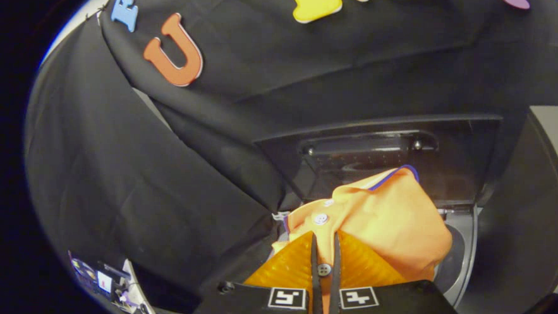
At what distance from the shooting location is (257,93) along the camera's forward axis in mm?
620

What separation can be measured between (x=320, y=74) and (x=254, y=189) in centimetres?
84.6

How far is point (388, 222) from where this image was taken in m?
0.116

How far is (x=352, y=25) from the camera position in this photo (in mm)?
340

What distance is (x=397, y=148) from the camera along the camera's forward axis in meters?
0.210

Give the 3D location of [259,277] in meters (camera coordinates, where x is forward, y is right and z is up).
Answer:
(0.083, -0.014, -0.067)

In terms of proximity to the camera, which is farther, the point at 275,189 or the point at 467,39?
the point at 275,189

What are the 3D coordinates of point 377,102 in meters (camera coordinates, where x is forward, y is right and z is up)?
(0.499, 0.268, 0.178)

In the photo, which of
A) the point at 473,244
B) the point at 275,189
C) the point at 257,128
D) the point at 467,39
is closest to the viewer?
the point at 473,244

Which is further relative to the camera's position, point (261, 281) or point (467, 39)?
point (467, 39)

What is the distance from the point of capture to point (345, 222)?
0.130 metres

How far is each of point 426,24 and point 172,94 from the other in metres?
0.885

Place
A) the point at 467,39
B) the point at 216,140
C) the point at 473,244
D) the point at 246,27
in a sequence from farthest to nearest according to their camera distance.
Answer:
the point at 216,140
the point at 246,27
the point at 467,39
the point at 473,244

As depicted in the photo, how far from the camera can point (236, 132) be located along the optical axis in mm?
813

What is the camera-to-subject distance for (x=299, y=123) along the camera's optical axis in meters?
0.677

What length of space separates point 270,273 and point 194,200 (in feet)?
3.194

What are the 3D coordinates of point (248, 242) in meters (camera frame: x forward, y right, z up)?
(1.261, -0.237, -0.659)

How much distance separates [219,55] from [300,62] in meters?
0.259

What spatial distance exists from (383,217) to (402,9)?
1.527 feet

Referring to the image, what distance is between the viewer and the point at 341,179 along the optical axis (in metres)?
0.320

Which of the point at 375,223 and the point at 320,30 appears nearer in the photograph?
the point at 375,223

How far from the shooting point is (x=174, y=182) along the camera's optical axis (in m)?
0.855

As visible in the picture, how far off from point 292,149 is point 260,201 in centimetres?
98.4
